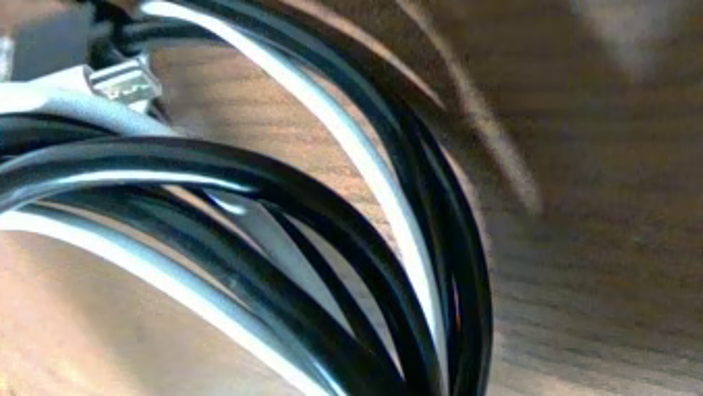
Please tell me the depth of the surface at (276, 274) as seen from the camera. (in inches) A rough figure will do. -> 4 inches
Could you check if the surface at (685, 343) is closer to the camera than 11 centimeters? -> Yes
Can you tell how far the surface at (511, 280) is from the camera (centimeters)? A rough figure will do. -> 9 centimeters
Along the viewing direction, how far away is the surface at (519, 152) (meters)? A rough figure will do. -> 0.08 meters
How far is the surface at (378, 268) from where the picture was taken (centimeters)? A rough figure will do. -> 9 centimeters
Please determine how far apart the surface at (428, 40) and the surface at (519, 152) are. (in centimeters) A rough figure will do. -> 2 centimeters
